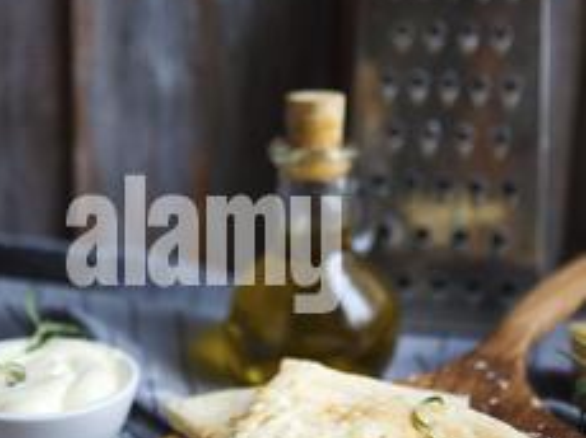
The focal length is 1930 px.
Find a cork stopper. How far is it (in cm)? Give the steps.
Location: (314, 136)
Edges: (314, 90), (314, 179)
Span in the image = 179 - 90 = 89 px
Physical span ≈ 3.8 cm
Distance from the camera = focal length * physical span / span in the image = 1930 * 3.8 / 89 = 82.4 cm
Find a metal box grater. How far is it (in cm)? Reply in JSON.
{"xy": [457, 75], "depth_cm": 90.7}
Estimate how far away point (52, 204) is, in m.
0.981
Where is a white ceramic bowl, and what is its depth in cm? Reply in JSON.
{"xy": [36, 429], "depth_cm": 74.5}
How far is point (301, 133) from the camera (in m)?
0.826
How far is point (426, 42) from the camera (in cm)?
90.7
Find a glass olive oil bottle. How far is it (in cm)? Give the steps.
Location: (345, 268)
Edges: (268, 378), (337, 92)
Span in the image = sqrt((337 - 268)^2 + (378 - 92)^2) = 294 px
Physical span ≈ 12.6 cm
Distance from the camera = focal length * physical span / span in the image = 1930 * 12.6 / 294 = 82.7 cm
